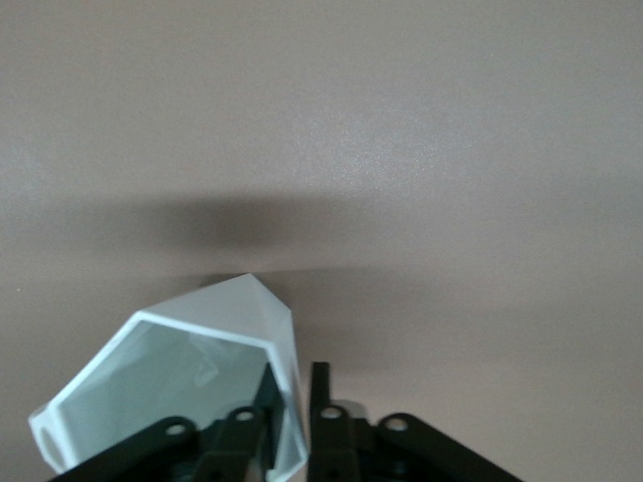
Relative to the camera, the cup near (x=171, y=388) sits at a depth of 7.5 in.
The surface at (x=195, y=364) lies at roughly 8.3 in from the camera.
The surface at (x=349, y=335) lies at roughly 8.8 in from the camera.
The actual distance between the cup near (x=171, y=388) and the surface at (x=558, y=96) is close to 9.9 in.
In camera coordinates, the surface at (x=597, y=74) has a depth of 8.1 in.
